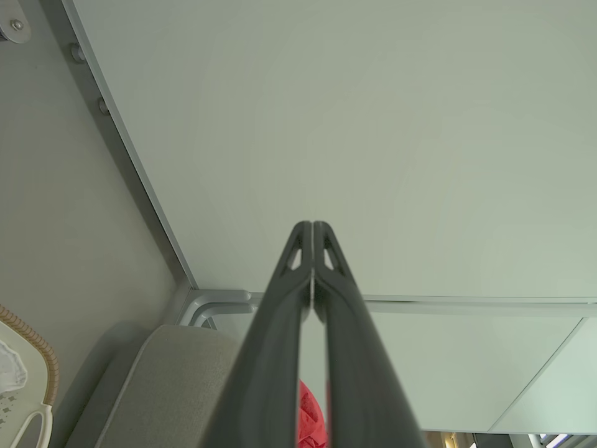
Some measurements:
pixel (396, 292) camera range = 0.839 m
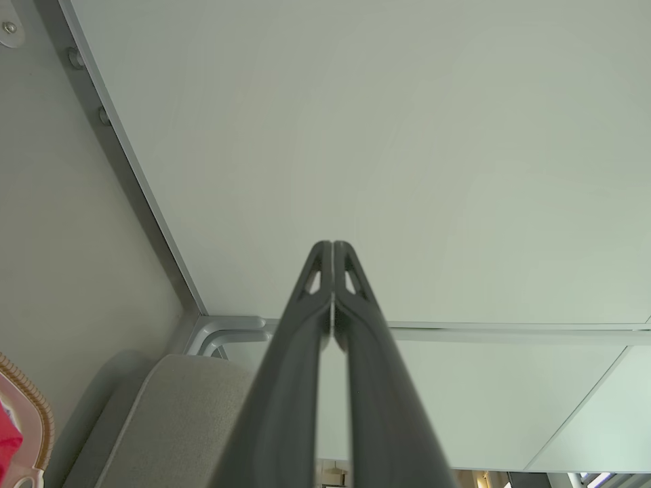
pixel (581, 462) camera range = 1.196 m
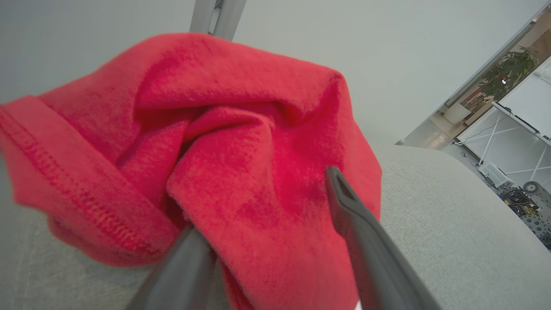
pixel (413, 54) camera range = 0.618 m
